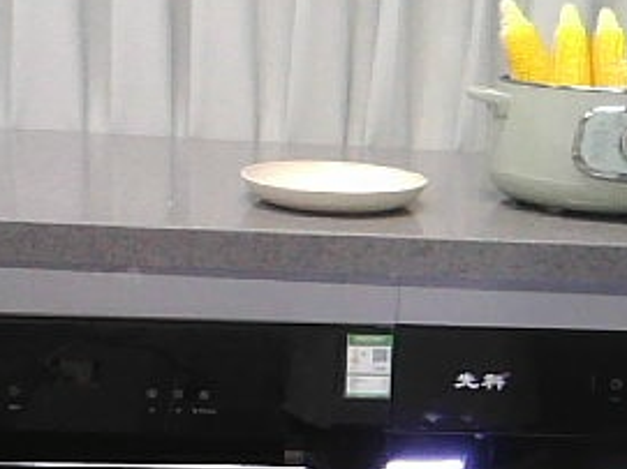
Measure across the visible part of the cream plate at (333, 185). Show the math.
Physical size ≈ 17.8 cm
Opposite edges: (251, 185), (424, 185)
Size in the image = 424 - 251 = 173 px
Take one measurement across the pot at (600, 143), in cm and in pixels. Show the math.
Physical size ≈ 12.9 cm
Opposite edges: (598, 212), (603, 87)
Size in the image = sqrt((603 - 598)^2 + (212 - 87)^2) = 125 px
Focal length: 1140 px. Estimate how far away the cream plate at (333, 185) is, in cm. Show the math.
Depth = focal length * physical size / size in the image = 1140 * 17.8 / 173 = 117.3 cm
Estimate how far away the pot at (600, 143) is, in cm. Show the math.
Depth = focal length * physical size / size in the image = 1140 * 12.9 / 125 = 117.6 cm
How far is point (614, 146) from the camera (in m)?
1.18
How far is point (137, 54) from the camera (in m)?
1.63
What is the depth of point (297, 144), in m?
1.66
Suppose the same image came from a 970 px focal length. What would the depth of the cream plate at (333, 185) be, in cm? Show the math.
Depth = focal length * physical size / size in the image = 970 * 17.8 / 173 = 99.8 cm
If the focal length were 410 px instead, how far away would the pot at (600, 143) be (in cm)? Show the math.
Depth = focal length * physical size / size in the image = 410 * 12.9 / 125 = 42.3 cm
